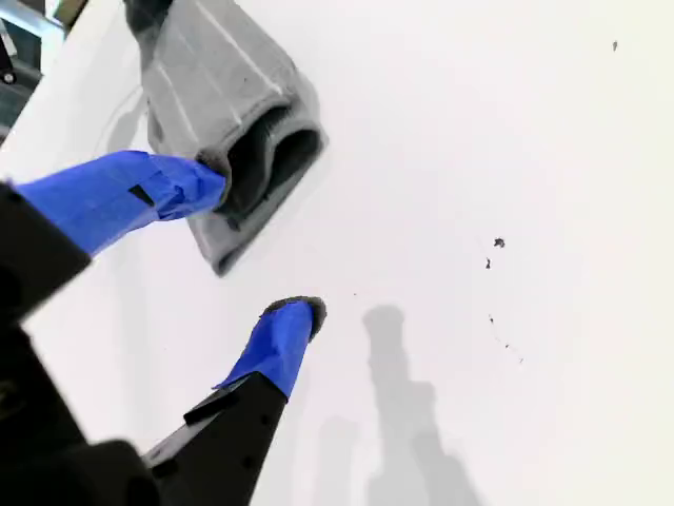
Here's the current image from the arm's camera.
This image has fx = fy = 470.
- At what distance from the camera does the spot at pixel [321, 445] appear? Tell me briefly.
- About 19.8 cm from the camera.
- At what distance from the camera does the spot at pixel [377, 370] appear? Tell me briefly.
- About 19.0 cm from the camera.
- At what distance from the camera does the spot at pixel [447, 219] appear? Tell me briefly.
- About 18.8 cm from the camera.
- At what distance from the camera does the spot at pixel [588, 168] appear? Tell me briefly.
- About 16.0 cm from the camera.
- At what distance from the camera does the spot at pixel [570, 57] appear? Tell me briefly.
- About 17.5 cm from the camera.
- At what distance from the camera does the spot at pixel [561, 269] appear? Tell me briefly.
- About 15.5 cm from the camera.
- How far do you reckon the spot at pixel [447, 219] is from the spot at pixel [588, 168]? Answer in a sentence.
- It comes to 5.2 cm.
